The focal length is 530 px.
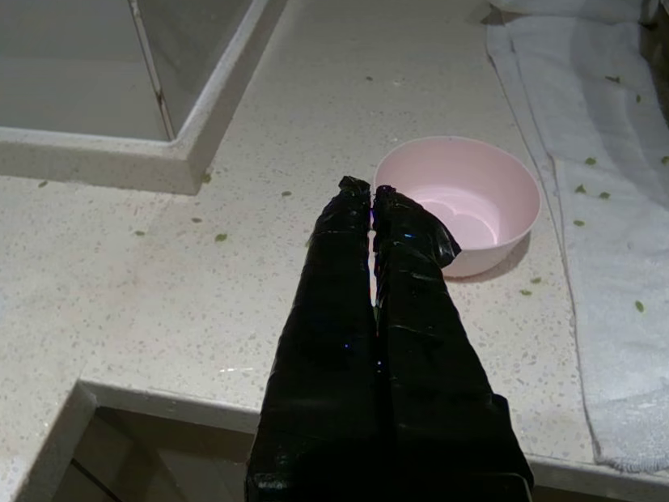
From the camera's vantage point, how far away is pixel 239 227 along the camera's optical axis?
425mm

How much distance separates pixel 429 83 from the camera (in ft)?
1.839

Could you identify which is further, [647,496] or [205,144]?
[205,144]

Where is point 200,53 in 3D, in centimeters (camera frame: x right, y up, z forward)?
(-11.9, 17.5, 46.4)

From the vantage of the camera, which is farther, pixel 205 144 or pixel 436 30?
pixel 436 30

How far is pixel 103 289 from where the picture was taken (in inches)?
15.15

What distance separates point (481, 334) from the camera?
0.362m

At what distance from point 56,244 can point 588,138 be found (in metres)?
0.475

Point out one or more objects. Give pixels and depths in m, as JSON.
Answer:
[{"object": "tabletop", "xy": [40, 290], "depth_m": 0.385}, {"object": "bowl", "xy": [459, 200], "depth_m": 0.446}]

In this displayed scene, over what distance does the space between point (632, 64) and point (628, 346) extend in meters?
0.353

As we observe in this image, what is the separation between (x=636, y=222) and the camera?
0.425 meters

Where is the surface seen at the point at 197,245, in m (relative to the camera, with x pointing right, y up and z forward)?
(-0.108, 0.004, 0.413)

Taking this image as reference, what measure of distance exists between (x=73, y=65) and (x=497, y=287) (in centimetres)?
35.3

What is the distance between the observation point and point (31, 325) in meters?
0.365

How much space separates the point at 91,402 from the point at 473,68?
49.1cm

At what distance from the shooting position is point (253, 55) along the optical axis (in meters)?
0.574

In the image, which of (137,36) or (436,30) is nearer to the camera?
(137,36)

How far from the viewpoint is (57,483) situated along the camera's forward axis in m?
0.328
